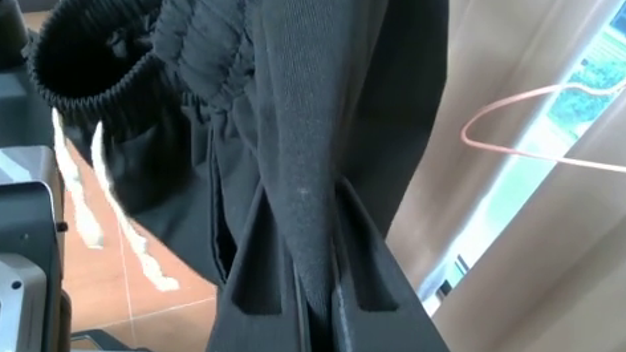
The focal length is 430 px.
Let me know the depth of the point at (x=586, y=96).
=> 71.5 centimetres
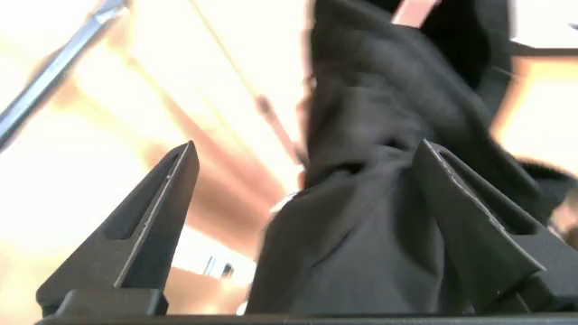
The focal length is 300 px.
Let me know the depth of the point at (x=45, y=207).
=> 53.7 centimetres
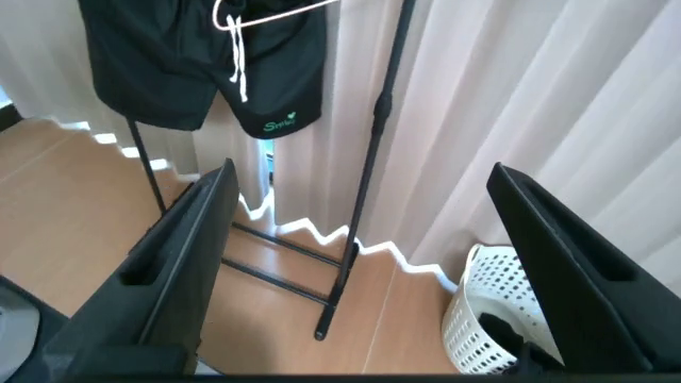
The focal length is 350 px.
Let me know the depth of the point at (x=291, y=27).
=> 75.1 centimetres
